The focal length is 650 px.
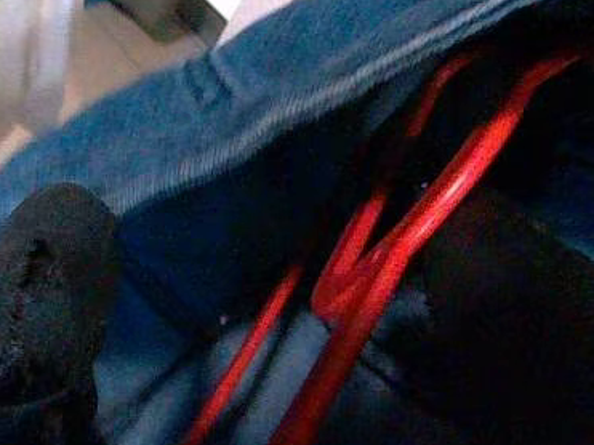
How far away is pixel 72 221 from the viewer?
8.4cm

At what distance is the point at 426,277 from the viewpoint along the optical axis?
98 mm

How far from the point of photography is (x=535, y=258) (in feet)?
0.271

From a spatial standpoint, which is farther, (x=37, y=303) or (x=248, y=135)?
(x=248, y=135)

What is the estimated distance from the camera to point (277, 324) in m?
0.143

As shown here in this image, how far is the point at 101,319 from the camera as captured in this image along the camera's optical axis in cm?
8.4

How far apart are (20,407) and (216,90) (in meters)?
0.089

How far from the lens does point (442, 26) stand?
0.090 meters

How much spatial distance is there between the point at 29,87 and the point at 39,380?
455 mm

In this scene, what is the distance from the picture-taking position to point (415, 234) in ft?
0.311

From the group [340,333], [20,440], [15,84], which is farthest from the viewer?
[15,84]

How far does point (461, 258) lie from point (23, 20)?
0.401 metres

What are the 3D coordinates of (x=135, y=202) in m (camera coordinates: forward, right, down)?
(0.111, -0.028, -0.004)

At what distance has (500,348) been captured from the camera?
8.2 cm

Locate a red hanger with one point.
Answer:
[377,258]

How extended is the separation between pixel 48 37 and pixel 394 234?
1.392 ft

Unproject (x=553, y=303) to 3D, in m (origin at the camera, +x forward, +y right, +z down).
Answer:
(0.077, 0.028, 0.009)
